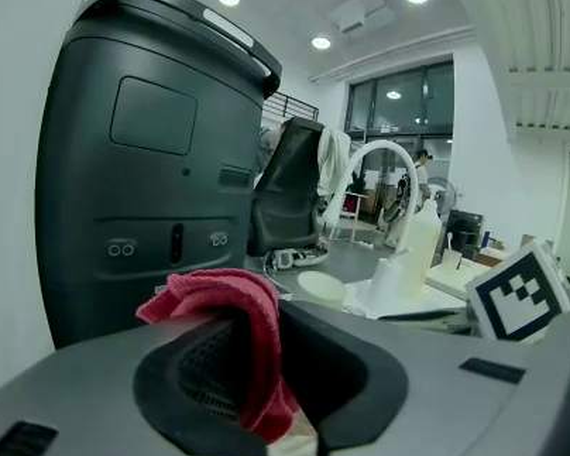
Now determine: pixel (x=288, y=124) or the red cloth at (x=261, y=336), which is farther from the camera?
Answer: Probably pixel (x=288, y=124).
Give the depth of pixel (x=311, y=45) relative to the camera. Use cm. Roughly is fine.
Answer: It's roughly 541 centimetres from the lens.
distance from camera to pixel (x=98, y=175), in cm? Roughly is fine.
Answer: Roughly 27 centimetres.
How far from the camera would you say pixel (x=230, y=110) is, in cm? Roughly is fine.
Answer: It's roughly 44 centimetres from the lens.
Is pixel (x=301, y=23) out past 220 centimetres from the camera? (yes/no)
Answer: Yes
